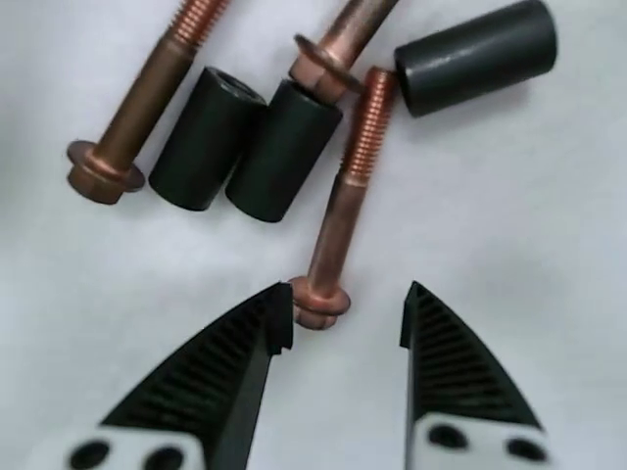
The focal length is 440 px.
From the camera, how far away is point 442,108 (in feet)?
0.377

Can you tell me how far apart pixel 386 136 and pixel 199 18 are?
0.193ft

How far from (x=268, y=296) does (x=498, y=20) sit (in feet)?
0.300

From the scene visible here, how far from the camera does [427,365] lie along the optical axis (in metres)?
0.095

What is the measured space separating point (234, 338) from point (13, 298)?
95mm

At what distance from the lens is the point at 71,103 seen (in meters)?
0.128

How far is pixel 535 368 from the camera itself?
0.521 ft

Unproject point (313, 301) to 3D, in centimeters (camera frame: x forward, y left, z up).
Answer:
(13.5, 0.0, -2.1)

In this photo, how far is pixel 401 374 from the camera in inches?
6.33

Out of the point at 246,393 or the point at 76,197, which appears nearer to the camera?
the point at 246,393

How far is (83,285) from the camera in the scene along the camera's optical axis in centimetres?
15.0

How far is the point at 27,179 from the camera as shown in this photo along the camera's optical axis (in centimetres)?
13.6

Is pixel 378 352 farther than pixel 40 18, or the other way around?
pixel 378 352

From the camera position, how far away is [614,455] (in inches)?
6.85

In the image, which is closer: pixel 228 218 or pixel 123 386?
pixel 228 218

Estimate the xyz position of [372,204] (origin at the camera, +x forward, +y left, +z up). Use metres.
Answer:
(0.137, -0.018, 0.009)

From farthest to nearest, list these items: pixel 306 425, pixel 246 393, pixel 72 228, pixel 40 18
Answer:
1. pixel 306 425
2. pixel 72 228
3. pixel 40 18
4. pixel 246 393

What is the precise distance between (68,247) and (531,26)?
0.147m

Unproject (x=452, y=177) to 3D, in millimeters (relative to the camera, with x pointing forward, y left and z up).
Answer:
(133, -42, 17)

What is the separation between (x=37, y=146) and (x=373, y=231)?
0.344ft

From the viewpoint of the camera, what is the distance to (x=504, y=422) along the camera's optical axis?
0.258ft

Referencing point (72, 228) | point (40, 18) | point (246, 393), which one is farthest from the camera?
point (72, 228)

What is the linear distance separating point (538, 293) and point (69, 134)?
0.155 metres
